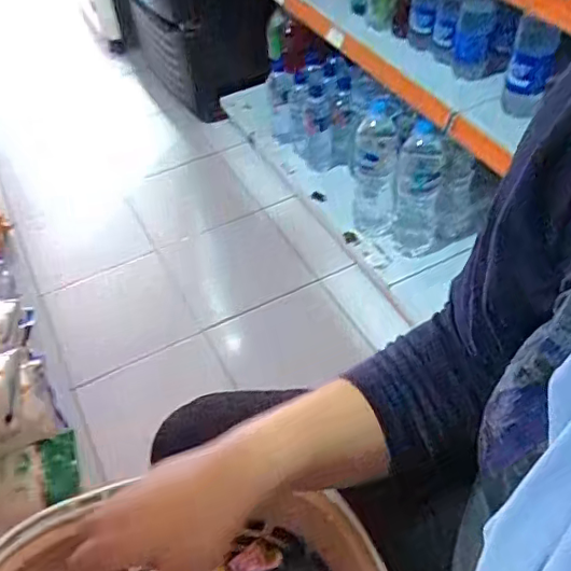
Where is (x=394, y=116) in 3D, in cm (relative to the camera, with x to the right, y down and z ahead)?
(21.9, -33.7, 122.1)

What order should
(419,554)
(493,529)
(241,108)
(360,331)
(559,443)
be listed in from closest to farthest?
(559,443)
(493,529)
(419,554)
(360,331)
(241,108)

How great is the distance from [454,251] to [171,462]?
103.8 cm

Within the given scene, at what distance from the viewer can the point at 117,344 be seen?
155.8 centimetres

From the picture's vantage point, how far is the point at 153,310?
5.212ft

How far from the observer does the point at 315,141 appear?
145.7cm

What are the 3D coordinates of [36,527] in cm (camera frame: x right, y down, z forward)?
(-17.0, 16.5, 41.6)

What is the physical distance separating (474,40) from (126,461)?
3.739 ft

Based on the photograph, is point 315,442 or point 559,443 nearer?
point 559,443

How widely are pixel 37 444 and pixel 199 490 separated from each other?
761 mm

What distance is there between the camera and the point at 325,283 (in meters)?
1.50

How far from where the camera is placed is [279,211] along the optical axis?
1.67 m

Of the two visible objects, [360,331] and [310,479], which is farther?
[360,331]

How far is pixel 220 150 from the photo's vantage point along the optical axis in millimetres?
1710

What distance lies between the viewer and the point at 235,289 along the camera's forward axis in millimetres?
1694

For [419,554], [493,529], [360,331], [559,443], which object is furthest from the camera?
[360,331]

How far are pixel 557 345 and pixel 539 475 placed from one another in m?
0.05

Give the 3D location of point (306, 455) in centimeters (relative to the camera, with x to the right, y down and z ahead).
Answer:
(1.4, 11.0, 39.6)

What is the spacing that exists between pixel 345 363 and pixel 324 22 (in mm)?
828

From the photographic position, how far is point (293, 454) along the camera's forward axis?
39.4 centimetres

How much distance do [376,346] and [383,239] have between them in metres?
0.32

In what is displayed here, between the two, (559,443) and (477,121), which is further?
(477,121)

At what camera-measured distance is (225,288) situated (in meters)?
1.70
